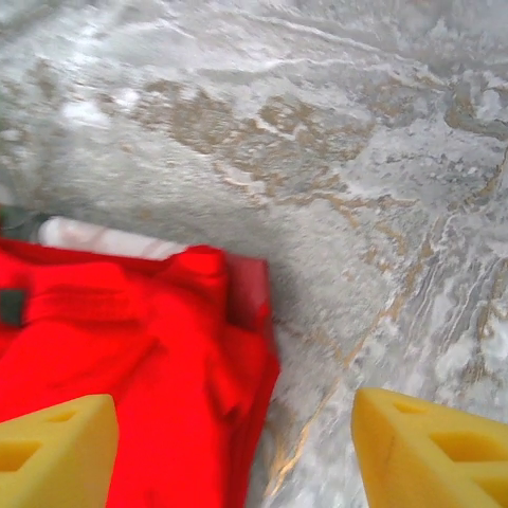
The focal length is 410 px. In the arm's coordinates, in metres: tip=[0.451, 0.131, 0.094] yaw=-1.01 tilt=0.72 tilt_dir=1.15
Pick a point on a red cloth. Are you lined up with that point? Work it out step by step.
Red cloth: pixel (188, 373)
Where the gripper would land if lowered straight down: (320, 367)
Gap right in the picture ≈ -0.037 m
Gap up in the picture ≈ 0.002 m
Picture right, in the arm's axes = (cos(yaw), sin(yaw)) = (cos(-1.01), sin(-1.01)) = (0.532, -0.847)
Picture up, in the arm's axes = (-sin(yaw), cos(yaw)) = (0.847, 0.532)
Move = gap right × picture right + gap up × picture up = -0.037 × (0.532, -0.847) + 0.002 × (0.847, 0.532) = (-0.018, 0.032) m
Goal = tip + move = (0.451, 0.131) + (-0.018, 0.032) = (0.433, 0.163) m
Distance to move = √((-0.018)² + 0.032²) = 0.037 m
Lined up (within 0.02 m)? 0.037 ≥ 0.02, so no
